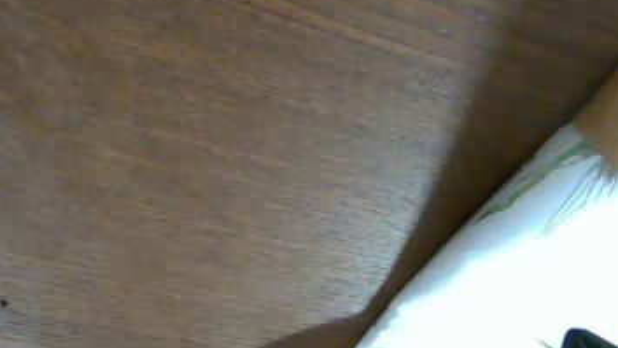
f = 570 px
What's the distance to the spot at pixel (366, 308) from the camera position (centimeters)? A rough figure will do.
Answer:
21
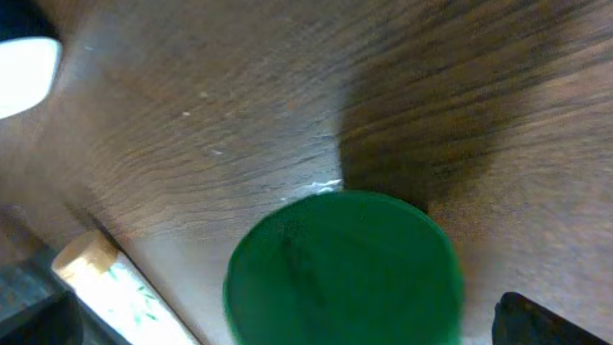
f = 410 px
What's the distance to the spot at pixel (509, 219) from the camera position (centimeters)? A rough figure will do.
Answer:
11
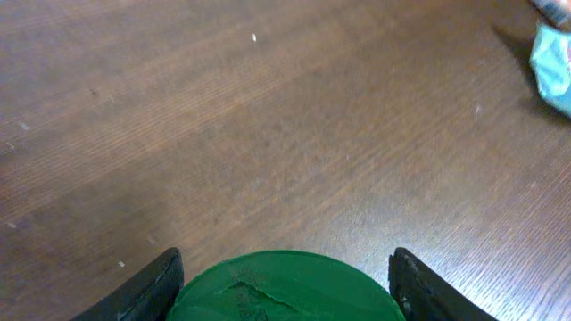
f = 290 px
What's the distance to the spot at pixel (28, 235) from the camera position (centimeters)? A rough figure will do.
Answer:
15
